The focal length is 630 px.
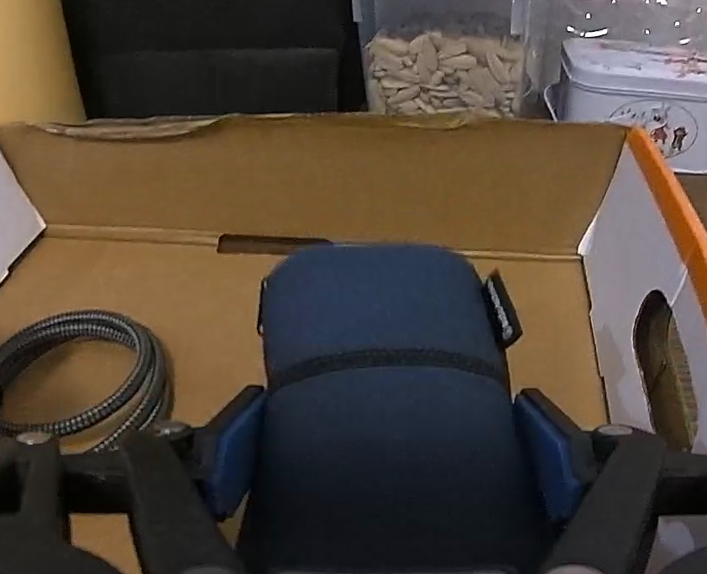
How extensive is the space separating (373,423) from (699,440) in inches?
3.46

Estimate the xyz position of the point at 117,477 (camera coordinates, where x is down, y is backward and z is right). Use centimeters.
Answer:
(3.0, -9.0, -3.7)

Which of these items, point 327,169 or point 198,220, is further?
point 198,220

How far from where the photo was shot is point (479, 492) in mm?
108

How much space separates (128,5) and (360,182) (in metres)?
0.249

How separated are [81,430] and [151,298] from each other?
8.8 cm

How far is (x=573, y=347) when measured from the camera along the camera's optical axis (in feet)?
0.776

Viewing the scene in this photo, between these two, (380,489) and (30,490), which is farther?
(380,489)

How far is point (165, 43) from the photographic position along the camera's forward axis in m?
0.399

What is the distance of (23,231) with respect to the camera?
31.1 centimetres

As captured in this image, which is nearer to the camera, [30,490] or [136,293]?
[30,490]

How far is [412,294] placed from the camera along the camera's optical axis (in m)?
0.146

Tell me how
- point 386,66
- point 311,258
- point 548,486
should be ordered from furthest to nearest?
point 386,66 → point 311,258 → point 548,486

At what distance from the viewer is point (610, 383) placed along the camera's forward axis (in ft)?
0.694

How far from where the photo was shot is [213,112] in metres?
0.417

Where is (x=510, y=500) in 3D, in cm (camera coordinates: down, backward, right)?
(4.0, -10.8, 2.8)

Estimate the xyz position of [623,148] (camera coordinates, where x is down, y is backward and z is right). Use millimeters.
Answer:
(-57, -238, 112)

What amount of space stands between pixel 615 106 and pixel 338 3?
17.9 cm

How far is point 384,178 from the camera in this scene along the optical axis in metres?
0.271

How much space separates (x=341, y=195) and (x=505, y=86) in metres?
0.133

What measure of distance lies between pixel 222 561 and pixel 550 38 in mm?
369

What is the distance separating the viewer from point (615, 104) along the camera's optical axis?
332mm

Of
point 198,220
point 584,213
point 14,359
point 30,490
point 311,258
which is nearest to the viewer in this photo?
point 30,490
